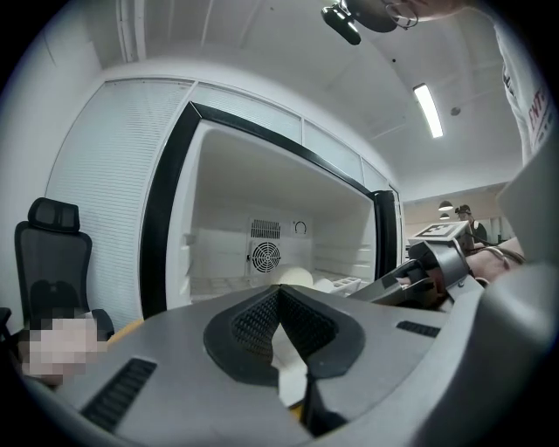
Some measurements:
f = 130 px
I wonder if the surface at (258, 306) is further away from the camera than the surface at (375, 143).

No.

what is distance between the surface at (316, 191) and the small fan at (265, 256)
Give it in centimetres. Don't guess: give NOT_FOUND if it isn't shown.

19.6 centimeters.

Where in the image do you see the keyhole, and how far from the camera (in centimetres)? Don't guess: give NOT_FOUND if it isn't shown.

NOT_FOUND

